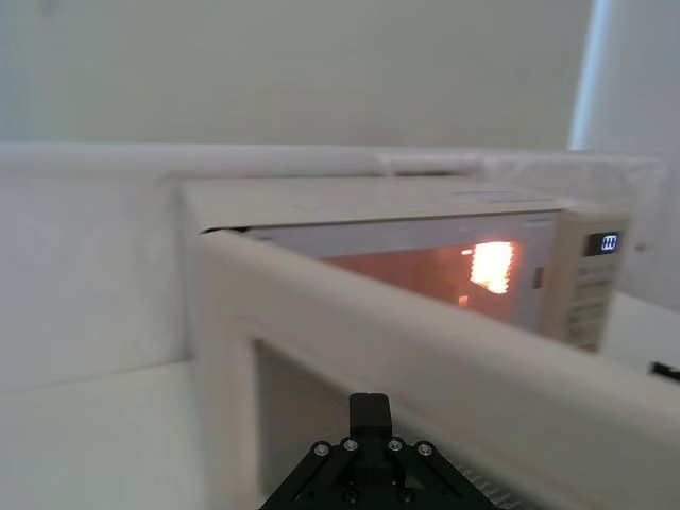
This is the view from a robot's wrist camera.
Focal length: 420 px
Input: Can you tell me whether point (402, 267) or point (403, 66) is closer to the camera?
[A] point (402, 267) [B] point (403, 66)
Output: A
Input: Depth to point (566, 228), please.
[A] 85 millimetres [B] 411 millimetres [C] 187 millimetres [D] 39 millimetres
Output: B
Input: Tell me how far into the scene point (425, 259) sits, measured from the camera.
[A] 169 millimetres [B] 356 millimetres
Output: B
